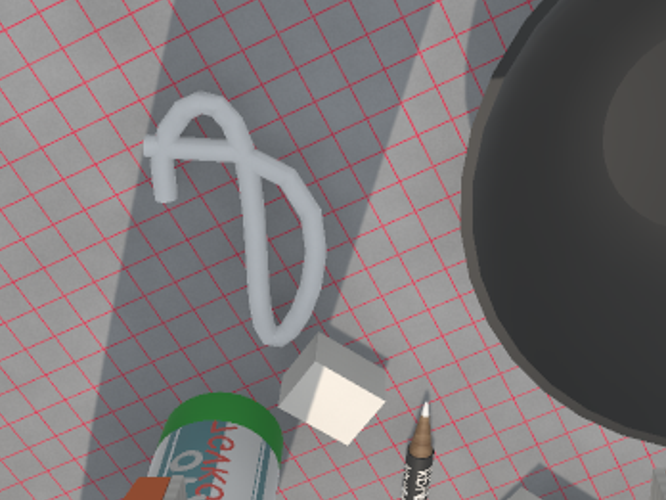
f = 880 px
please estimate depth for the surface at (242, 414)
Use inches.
Roughly 11.9 inches from the viewpoint.
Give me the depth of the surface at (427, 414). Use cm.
Its depth is about 30.4 centimeters.
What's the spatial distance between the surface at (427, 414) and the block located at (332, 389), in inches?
It's about 1.5 inches.
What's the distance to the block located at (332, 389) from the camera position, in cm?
Maybe 28.7 centimeters.
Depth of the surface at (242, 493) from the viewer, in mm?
Around 274 millimeters.
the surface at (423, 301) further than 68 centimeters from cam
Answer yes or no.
No.
